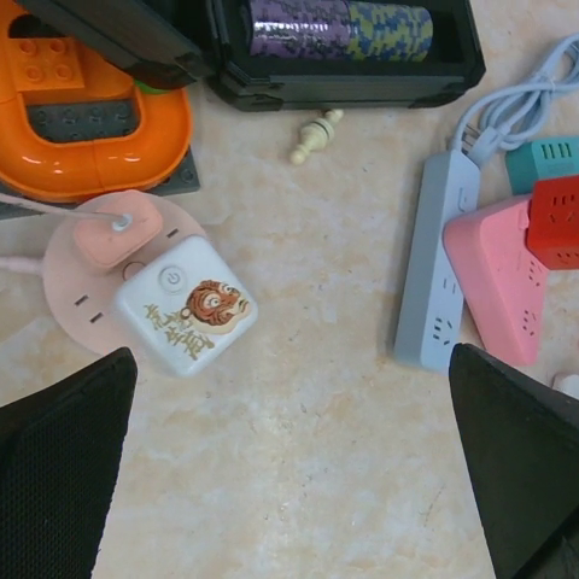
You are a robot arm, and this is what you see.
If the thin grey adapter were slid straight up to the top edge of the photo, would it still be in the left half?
no
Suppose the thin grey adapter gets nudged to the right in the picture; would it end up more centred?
no
